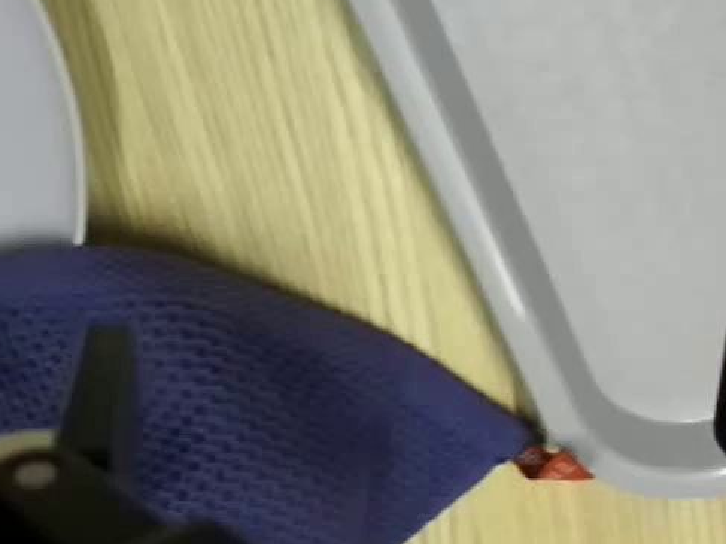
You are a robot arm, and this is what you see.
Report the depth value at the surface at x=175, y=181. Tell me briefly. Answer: 32 centimeters.
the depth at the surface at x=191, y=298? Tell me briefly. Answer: 31 centimeters, roughly.
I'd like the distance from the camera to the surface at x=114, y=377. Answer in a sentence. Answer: That's 14 centimeters.
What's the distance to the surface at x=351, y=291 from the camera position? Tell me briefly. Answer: Depth: 35 centimeters.
